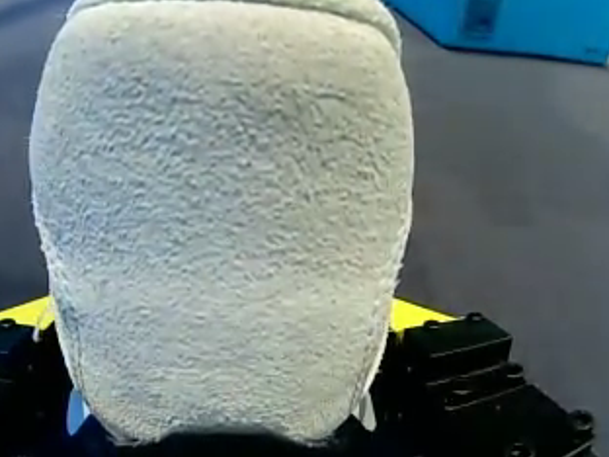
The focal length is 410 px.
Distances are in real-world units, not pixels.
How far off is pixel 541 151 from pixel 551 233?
8.6 centimetres

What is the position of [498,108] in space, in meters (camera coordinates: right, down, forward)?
(0.156, -0.084, 0.289)

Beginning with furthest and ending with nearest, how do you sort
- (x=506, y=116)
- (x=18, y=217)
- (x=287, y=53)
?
(x=506, y=116) > (x=18, y=217) > (x=287, y=53)

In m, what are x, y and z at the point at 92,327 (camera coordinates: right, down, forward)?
(-0.033, 0.017, 0.059)

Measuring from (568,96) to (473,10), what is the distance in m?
0.129

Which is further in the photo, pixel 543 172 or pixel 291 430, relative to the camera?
pixel 543 172

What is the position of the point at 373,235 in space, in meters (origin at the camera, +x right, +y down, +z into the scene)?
(0.011, 0.001, 0.063)

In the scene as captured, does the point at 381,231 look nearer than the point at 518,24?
Yes

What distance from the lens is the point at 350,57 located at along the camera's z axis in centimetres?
5.3

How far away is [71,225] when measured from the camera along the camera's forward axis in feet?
0.180

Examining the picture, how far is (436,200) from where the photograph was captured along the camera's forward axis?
0.671ft

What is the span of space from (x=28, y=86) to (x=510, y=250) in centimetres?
33.9

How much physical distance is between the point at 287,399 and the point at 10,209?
0.173 metres

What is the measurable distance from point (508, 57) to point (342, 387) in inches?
16.98

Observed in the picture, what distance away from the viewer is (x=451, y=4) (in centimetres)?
34.8

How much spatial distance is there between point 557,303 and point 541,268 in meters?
0.021

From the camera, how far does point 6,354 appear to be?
0.058 m

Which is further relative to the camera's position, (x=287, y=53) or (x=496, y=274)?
(x=496, y=274)

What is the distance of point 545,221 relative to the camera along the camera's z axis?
200mm

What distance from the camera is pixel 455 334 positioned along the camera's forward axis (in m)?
0.082

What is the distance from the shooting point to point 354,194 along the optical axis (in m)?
0.059

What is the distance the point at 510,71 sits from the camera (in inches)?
13.85

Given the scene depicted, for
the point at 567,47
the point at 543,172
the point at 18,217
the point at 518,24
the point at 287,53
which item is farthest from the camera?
the point at 567,47
